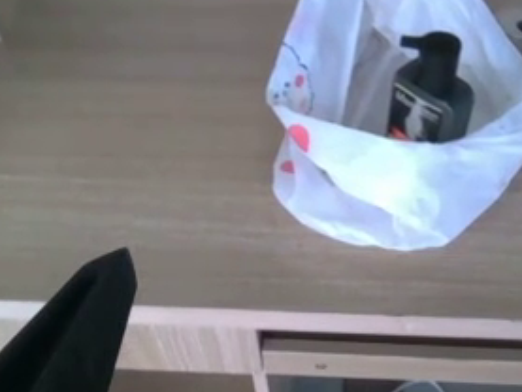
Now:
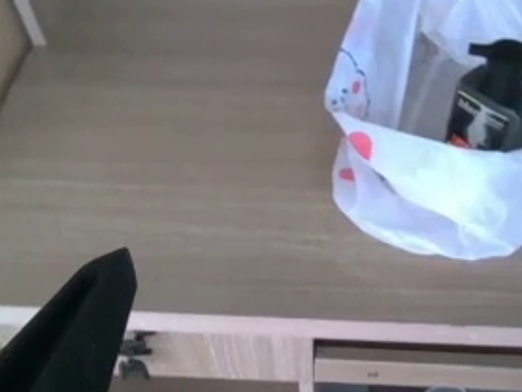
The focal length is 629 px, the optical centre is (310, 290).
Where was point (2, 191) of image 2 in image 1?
out of view
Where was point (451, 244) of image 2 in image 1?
[386, 235]
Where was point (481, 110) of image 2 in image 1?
[416, 102]
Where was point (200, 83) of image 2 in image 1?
[152, 79]
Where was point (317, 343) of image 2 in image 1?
[263, 335]
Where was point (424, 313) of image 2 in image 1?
[362, 304]
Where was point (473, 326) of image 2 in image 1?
[410, 316]
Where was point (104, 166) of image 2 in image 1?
[52, 161]
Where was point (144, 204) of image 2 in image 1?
[89, 197]
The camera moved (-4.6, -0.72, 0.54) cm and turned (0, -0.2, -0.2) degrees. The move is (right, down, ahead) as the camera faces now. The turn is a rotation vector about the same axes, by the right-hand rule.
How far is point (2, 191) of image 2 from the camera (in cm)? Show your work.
Match in image 1: out of view, so can't triangulate
Depth ≈ 54.5 cm
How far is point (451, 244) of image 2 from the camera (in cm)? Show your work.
Match in image 1: (386, 235)
Lens distortion: small
Without the rotation = (386, 235) rotated by (0, 0.2, 0.2) degrees = (388, 235)
Parallax in x = 388 - 451 = -63 px
Pixels from centre = 388 - 310 = 78 px
Depth = (focal length × move right - pixels from centre × move ahead) / parallax = (629 × (-4.6) - 78 × 0.54) / (-63) = (-2893.4 - 42.12) / (-63) = -2935.52 / (-63) = 46.6 cm
